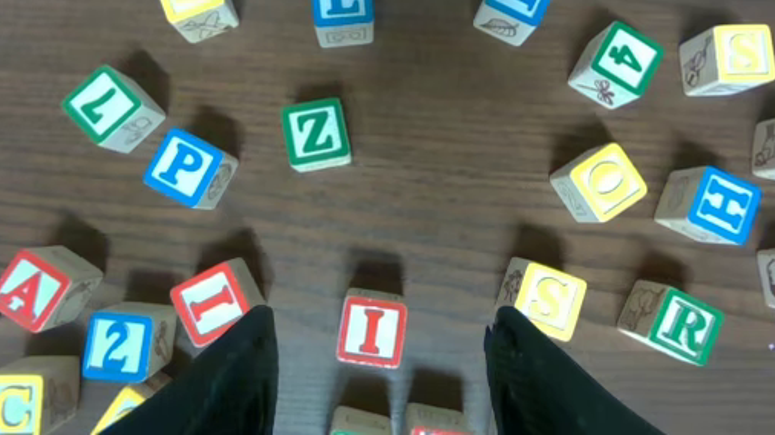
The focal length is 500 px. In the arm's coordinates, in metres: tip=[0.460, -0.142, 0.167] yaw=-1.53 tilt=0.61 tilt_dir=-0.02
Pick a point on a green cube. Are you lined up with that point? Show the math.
Green cube: at (316, 134)
Spot straight below the gripper: (361, 271)
Offset right in the image ≈ -0.023 m
Offset up in the image ≈ 0.068 m
Image right, in the arm's axes = (cos(yaw), sin(yaw)) = (cos(-1.53), sin(-1.53)) = (0.041, -0.999)
Image up, in the arm's axes = (-sin(yaw), cos(yaw)) = (0.999, 0.041)
Move = offset right × image right + offset up × image up = -0.023 × (0.041, -0.999) + 0.068 × (0.999, 0.041) = (0.067, 0.026) m
New position = tip + move = (0.460, -0.142) + (0.067, 0.026) = (0.527, -0.116) m
Length of the move = √(0.067² + 0.026²) = 0.072 m
Lined up (within 0.02 m)? 0.072 ≥ 0.02, so no
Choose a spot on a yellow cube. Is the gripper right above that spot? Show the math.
Yellow cube: at (598, 183)
Spot straight below the gripper: (361, 271)
Offset right in the image ≈ 0.114 m
Offset up in the image ≈ 0.045 m
Image right, in the arm's axes = (cos(yaw), sin(yaw)) = (cos(-1.53), sin(-1.53)) = (0.041, -0.999)
Image up, in the arm's axes = (-sin(yaw), cos(yaw)) = (0.999, 0.041)
Move = offset right × image right + offset up × image up = 0.114 × (0.041, -0.999) + 0.045 × (0.999, 0.041) = (0.050, -0.112) m
New position = tip + move = (0.460, -0.142) + (0.050, -0.112) = (0.510, -0.254) m
Length of the move = √(0.050² + (-0.112)²) = 0.123 m
Lined up (within 0.02 m)? 0.123 ≥ 0.02, so no
